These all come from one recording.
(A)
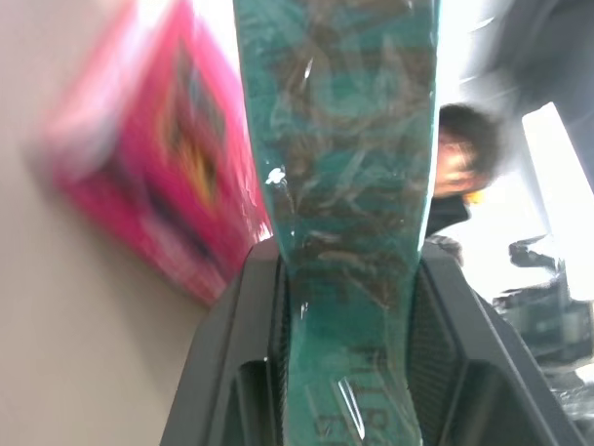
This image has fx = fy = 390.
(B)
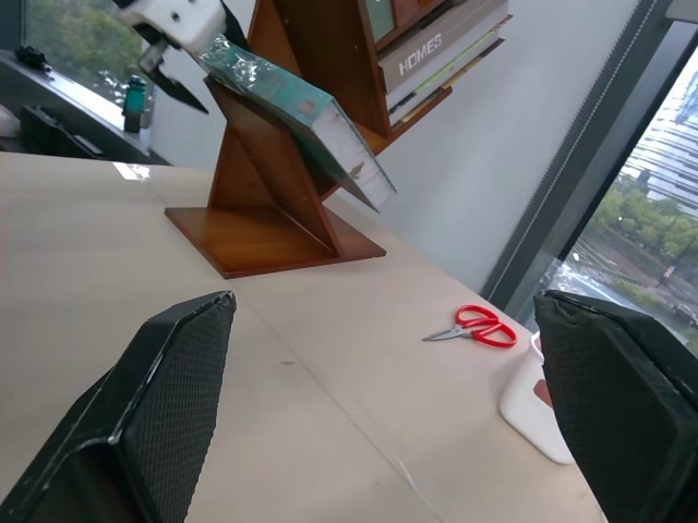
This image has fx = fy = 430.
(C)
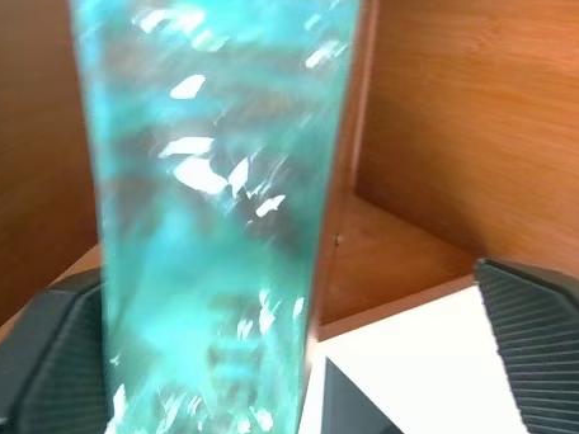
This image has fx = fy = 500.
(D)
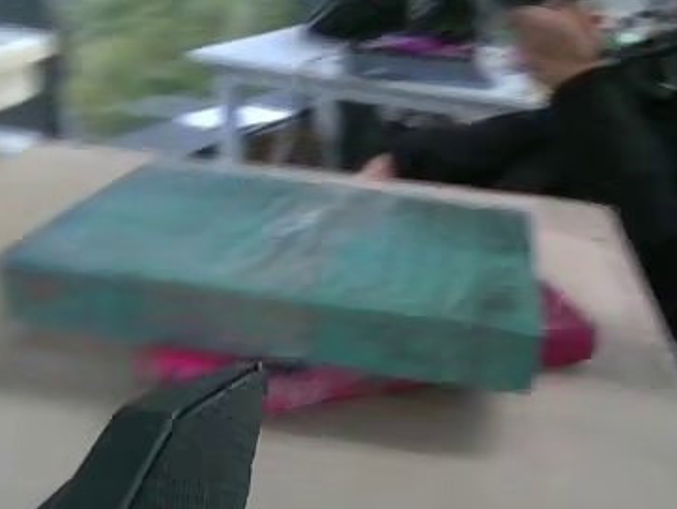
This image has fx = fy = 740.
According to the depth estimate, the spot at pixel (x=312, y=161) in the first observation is 0.069 m from the camera.
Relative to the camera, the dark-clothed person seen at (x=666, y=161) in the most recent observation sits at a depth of 0.813 m.
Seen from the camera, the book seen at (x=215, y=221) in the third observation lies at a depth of 0.071 m.
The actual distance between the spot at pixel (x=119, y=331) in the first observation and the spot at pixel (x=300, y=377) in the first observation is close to 0.079 m.
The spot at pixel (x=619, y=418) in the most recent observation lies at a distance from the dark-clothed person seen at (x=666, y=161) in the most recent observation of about 0.558 m.
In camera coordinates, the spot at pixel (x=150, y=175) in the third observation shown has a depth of 0.068 m.
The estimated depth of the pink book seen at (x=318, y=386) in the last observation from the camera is 0.339 m.
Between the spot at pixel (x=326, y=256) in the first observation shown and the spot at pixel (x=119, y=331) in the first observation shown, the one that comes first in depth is the spot at pixel (x=326, y=256) in the first observation shown.
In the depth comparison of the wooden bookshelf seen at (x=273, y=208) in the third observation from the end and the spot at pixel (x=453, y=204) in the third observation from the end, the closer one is the wooden bookshelf seen at (x=273, y=208) in the third observation from the end.
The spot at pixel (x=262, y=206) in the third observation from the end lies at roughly 0.645 m from the camera.
